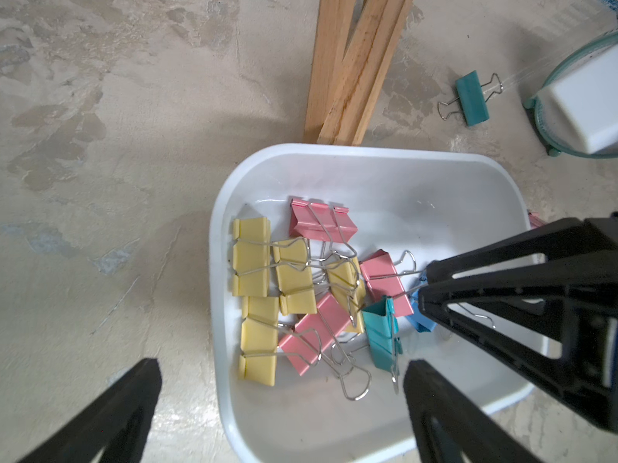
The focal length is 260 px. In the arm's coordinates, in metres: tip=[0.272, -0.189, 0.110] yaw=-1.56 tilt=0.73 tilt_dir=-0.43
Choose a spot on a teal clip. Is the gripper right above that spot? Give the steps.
Teal clip: pixel (469, 85)
Going straight down, the gripper lands at: (239, 328)
Gap right in the image ~ 0.239 m
Gap up in the image ~ 0.221 m
Image right, in the arm's axes = (cos(yaw), sin(yaw)) = (cos(-1.56), sin(-1.56)) = (0.011, -1.000)
Image up, in the arm's axes = (-sin(yaw), cos(yaw)) = (1.000, 0.011)
Move = gap right * image right + gap up * image up = 0.239 * (0.011, -1.000) + 0.221 * (1.000, 0.011) = (0.224, -0.237) m
New position = tip + move = (0.272, -0.189) + (0.224, -0.237) = (0.496, -0.426) m
Distance to move = sqrt(0.224**2 + (-0.237)**2) = 0.326 m
Lined up (within 0.02 m)? 0.326 >= 0.02, so no
